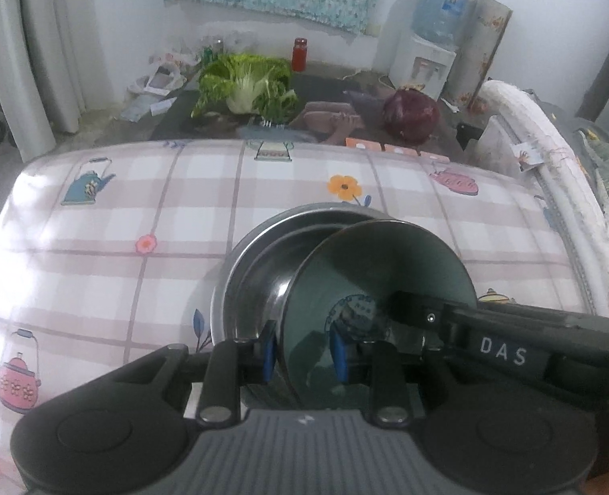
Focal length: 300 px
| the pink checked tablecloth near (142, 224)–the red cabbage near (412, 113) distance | 40.9 cm |
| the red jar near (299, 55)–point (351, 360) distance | 176.5 cm |
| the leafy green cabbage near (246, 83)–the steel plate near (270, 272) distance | 33.4 cm |
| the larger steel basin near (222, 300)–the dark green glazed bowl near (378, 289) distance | 9.5 cm |
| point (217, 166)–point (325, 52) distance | 169.8 cm |
